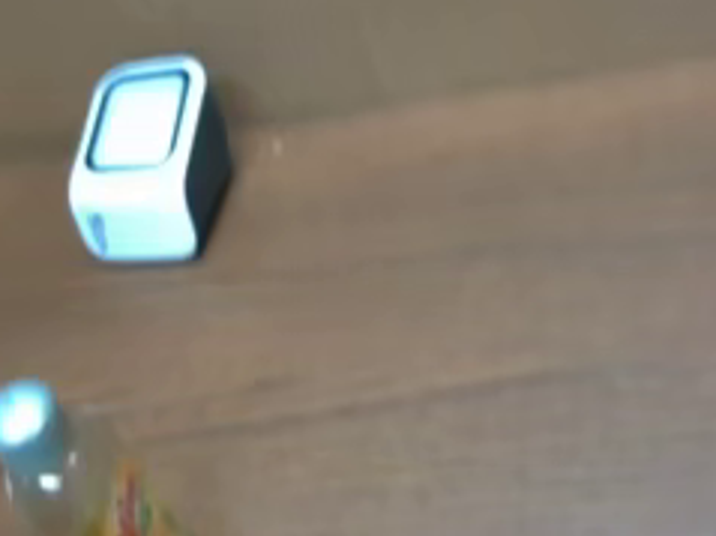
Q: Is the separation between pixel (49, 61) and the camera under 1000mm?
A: yep
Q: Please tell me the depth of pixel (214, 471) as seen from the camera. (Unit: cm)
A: 52.9cm, roughly.
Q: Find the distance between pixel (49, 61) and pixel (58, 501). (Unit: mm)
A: Straight line: 465mm.
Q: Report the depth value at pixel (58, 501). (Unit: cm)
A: It's 38.3cm away.
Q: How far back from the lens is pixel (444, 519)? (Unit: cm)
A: Roughly 47.6cm from the viewpoint.
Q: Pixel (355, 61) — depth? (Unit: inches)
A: Pixel (355, 61) sits about 27.9in away.
